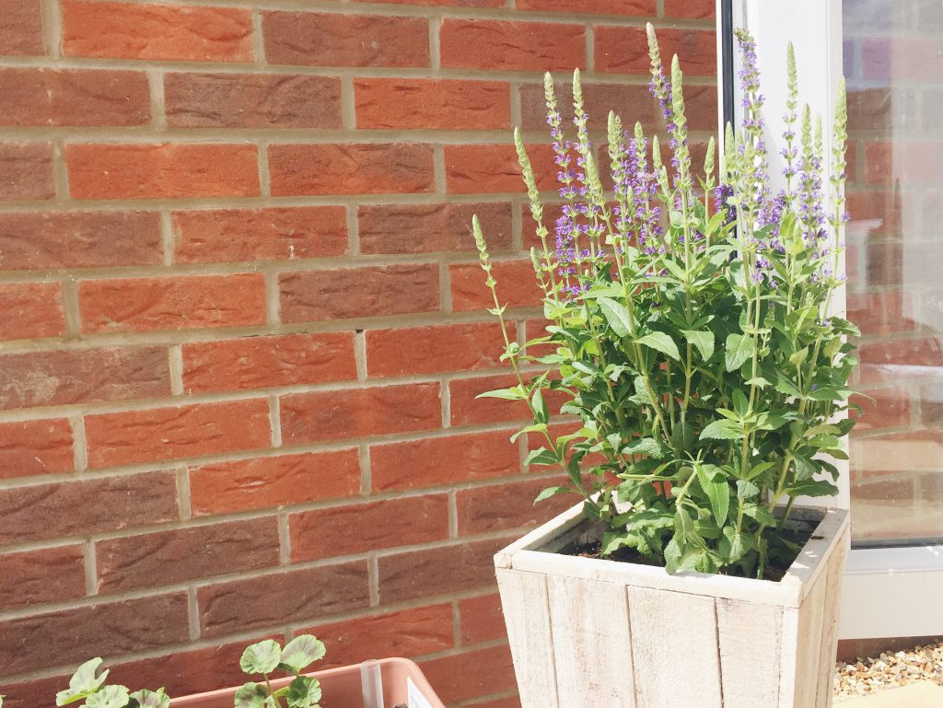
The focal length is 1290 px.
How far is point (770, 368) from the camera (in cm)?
116.0
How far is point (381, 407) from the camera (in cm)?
147.0
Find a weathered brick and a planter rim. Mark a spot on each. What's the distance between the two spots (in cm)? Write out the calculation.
Weathered brick: pixel (161, 171), depth: about 137.4 cm
Planter rim: pixel (681, 582), depth: about 114.7 cm
Offset in the image plane: about 65.4 cm
Depth offset = 137.4 - 114.7 = 22.7 cm
Total distance = sqrt(offset in the image plane^2 + depth offset^2) = sqrt(65.4^2 + 22.7^2) = 69.2 cm
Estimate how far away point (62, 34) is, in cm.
133.0
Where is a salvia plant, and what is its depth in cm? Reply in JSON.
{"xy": [688, 327], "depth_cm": 117.3}
